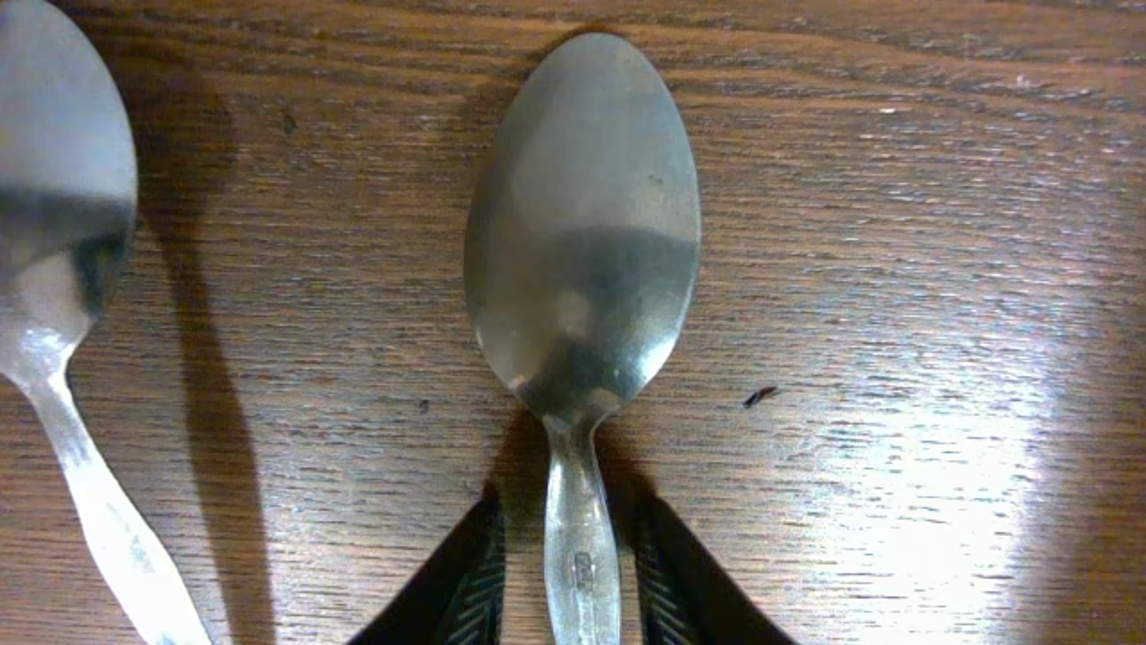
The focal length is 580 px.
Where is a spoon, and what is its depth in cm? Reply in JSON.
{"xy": [582, 233], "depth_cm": 7.3}
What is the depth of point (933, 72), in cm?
7.1
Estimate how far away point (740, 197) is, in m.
0.077
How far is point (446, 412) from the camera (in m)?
0.089
